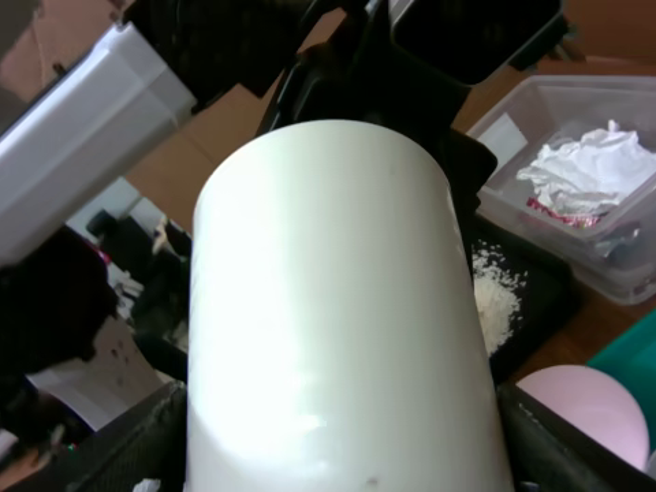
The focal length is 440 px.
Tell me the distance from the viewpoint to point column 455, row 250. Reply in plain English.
It's 98 millimetres away.

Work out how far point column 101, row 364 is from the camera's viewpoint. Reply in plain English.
I'd estimate 328 millimetres.

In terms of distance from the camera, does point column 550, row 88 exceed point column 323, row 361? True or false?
True.

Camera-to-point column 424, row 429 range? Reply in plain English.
Maybe 72 millimetres.

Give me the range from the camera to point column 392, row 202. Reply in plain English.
Point column 392, row 202 sits about 91 millimetres away.

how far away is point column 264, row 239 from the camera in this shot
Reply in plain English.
Point column 264, row 239 sits about 88 millimetres away.

